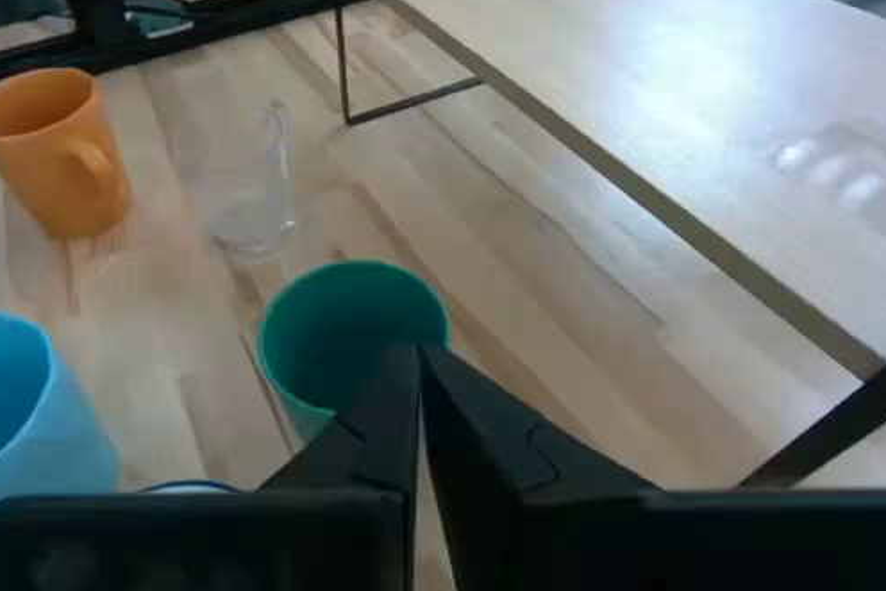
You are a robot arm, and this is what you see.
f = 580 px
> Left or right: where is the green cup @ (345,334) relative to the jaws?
left
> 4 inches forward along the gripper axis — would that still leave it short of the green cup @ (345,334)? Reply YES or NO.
YES
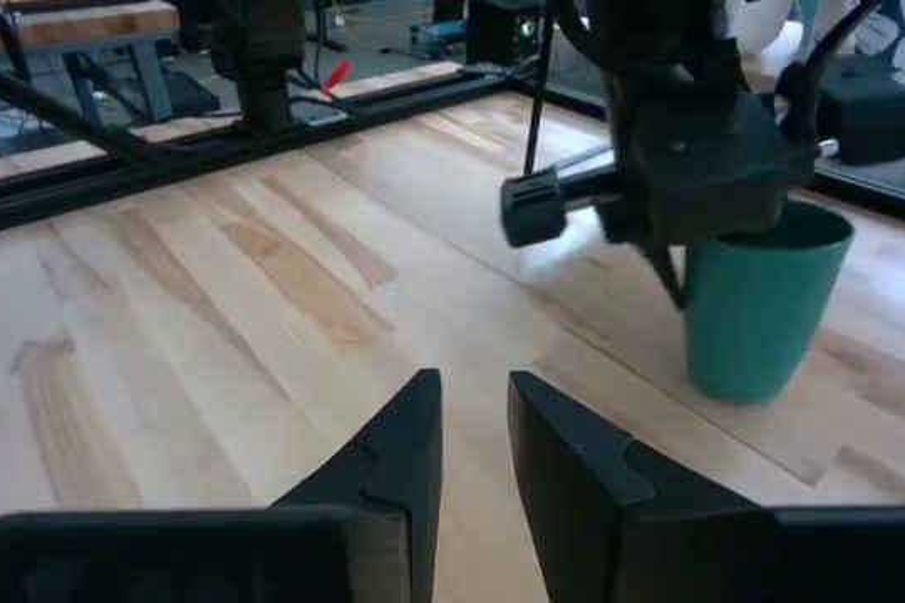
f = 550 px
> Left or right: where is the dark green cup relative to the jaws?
right
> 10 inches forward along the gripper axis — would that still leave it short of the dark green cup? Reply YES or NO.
NO
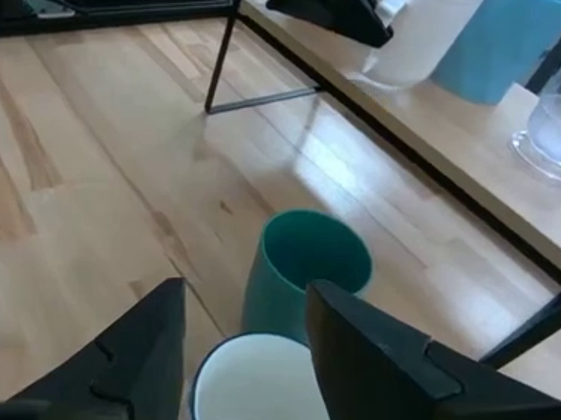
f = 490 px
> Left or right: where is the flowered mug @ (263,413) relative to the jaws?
right
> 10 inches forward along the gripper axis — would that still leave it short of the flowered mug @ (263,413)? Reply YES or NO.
NO
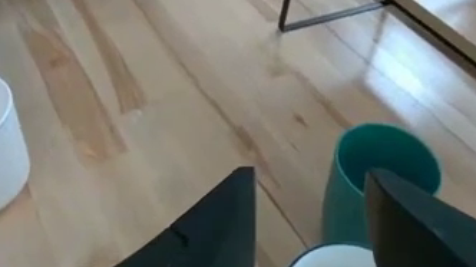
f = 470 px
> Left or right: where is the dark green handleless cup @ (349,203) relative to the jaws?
right
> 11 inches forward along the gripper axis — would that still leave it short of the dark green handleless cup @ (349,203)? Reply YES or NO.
NO
